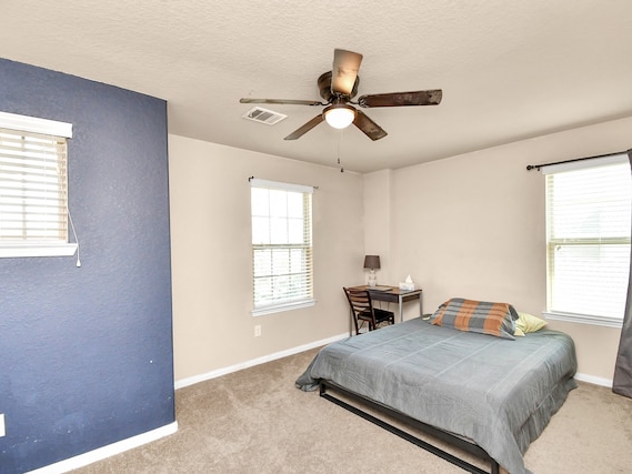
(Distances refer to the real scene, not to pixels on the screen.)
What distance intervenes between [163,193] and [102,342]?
1080 mm

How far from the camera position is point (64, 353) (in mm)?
2097

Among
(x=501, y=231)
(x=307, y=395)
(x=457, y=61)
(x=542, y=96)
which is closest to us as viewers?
(x=457, y=61)

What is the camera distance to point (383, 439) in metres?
2.37

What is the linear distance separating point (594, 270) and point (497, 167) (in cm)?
142

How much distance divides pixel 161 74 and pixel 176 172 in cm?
128

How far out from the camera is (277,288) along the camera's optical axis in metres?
4.12

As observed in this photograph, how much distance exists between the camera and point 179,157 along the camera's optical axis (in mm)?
3354

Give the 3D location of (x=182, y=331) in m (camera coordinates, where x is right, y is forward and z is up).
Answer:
(-1.31, 3.35, -0.93)

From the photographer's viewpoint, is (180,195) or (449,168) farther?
(449,168)

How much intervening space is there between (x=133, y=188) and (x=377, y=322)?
127 inches

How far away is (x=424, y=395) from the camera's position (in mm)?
2221

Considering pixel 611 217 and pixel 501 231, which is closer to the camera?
pixel 611 217

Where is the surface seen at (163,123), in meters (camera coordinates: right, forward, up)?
(-1.13, 2.54, 0.84)

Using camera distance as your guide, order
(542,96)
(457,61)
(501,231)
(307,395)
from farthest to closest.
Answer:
(501,231), (307,395), (542,96), (457,61)

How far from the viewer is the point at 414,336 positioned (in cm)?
321

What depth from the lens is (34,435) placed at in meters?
2.01

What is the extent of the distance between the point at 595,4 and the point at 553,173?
7.15 ft

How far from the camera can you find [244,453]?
2.25 m

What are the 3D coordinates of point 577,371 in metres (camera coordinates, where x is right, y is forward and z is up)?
(2.52, 3.22, -1.30)

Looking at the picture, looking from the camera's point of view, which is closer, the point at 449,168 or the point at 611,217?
the point at 611,217

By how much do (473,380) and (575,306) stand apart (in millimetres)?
1886

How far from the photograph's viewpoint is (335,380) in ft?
9.19
